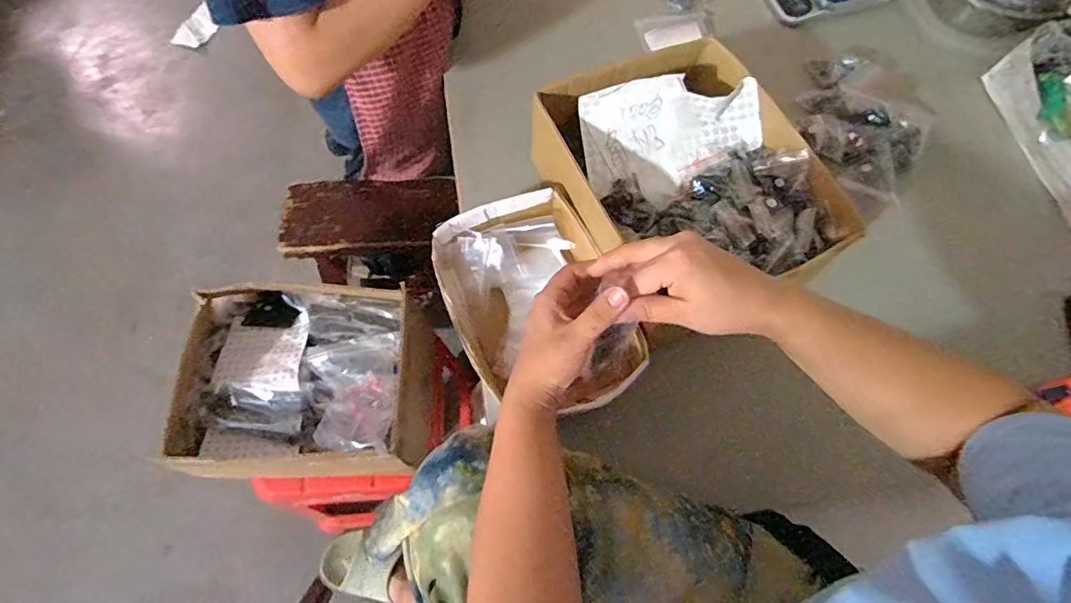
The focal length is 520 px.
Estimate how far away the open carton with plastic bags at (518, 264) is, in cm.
61.6
